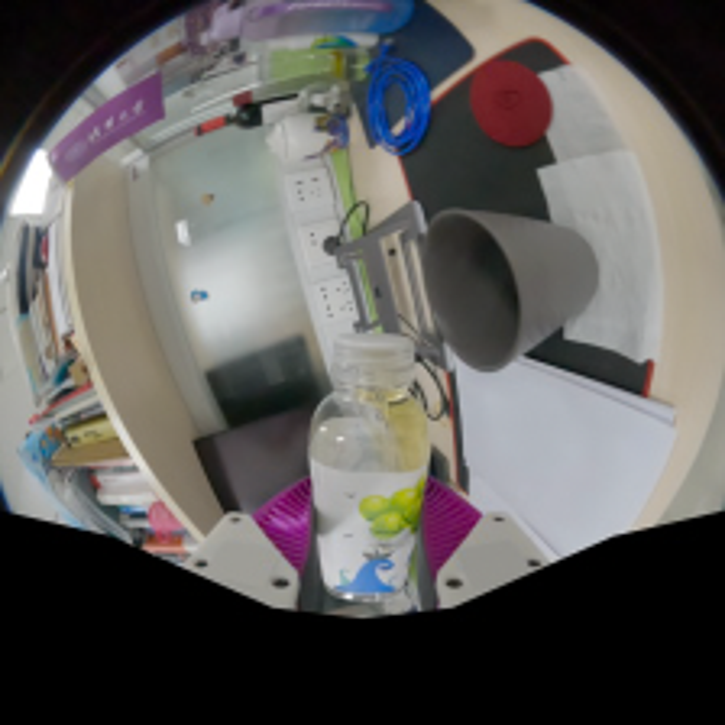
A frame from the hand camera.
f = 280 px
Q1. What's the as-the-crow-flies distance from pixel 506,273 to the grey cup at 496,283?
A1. 12mm

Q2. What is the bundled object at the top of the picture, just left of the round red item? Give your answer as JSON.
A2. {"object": "coiled cable"}

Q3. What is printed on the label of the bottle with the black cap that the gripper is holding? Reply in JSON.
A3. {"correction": "The bottle's cap is clear, not black", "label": "green round fruit and a blue wave-like design"}

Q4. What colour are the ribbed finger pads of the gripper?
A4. Purple or magenta

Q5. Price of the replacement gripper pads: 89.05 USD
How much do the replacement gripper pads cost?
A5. The replacement gripper pads cost 89.05 USD.

